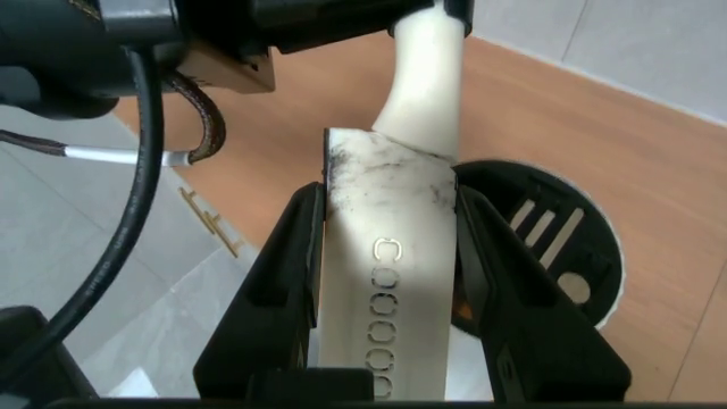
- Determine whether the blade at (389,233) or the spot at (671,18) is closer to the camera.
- the blade at (389,233)
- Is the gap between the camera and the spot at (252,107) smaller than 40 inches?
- yes
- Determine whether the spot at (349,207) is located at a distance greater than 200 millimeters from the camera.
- no
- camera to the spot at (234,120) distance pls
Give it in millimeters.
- around 676 millimeters
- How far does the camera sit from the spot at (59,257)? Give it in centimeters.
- around 97.0 centimeters
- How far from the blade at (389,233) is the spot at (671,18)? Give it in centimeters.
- around 62.5 centimeters
